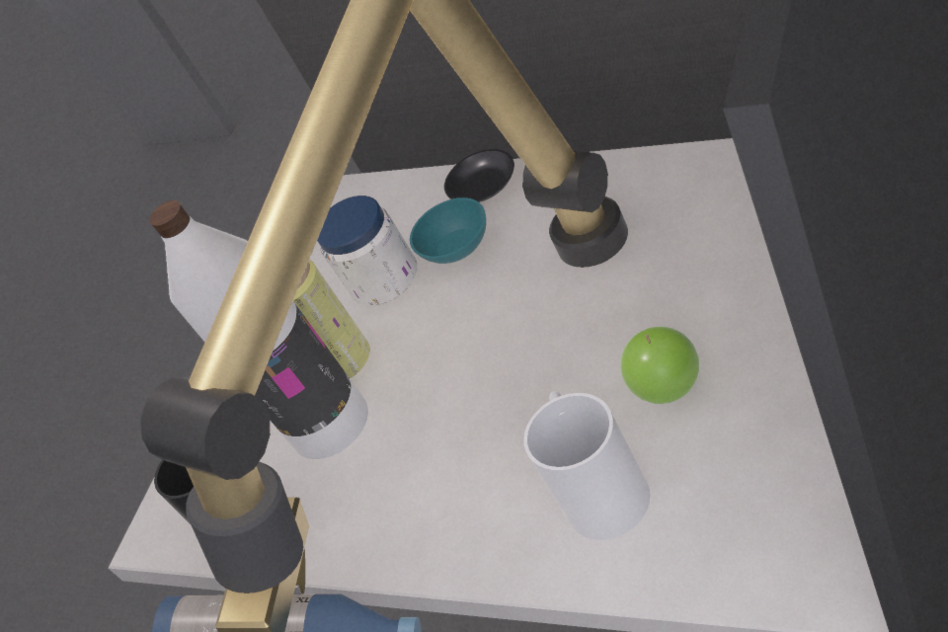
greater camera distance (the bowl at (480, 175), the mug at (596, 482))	The bowl.
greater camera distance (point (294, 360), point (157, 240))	Point (157, 240).
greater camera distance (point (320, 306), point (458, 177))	Point (458, 177).
